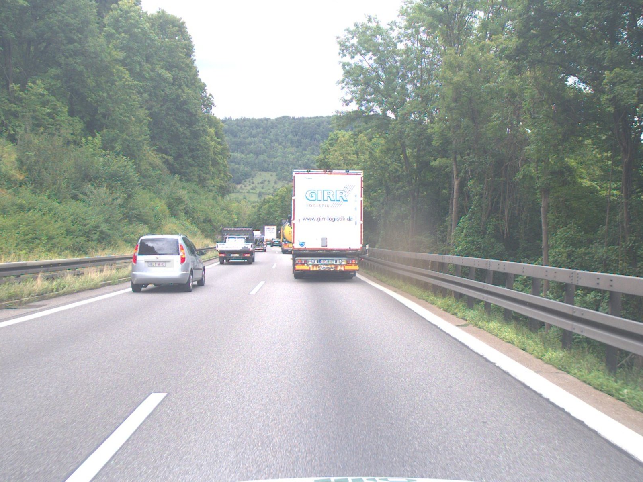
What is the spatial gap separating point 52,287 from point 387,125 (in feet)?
108

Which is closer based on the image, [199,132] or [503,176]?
[503,176]

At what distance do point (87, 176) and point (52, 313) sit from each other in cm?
3109

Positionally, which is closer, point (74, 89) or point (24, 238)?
point (24, 238)

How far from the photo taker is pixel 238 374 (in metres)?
7.18

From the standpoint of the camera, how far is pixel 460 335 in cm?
1010

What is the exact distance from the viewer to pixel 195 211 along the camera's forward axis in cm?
6786

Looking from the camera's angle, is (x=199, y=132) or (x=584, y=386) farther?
(x=199, y=132)

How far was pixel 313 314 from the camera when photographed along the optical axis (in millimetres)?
13075

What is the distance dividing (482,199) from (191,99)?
56660mm

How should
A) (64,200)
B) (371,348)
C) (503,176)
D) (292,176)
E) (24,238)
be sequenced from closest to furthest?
(371,348) < (292,176) < (24,238) < (503,176) < (64,200)

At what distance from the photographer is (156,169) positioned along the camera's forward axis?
238ft

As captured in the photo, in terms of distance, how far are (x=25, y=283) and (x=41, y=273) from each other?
5.32 feet

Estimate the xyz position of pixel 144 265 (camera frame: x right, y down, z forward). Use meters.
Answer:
(-4.65, 0.61, 17.18)

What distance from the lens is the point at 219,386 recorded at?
666 centimetres

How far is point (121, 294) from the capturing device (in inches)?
700

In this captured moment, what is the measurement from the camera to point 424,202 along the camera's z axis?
4394 centimetres

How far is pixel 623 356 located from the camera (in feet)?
25.3

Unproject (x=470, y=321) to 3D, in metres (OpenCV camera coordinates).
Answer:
(2.75, 1.42, 11.90)

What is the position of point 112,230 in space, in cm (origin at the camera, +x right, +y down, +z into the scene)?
(-1102, -51, 3440)

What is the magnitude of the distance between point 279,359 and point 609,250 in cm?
1229

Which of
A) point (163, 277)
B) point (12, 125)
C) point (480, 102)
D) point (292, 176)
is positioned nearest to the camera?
point (163, 277)

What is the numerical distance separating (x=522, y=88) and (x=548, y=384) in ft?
61.3
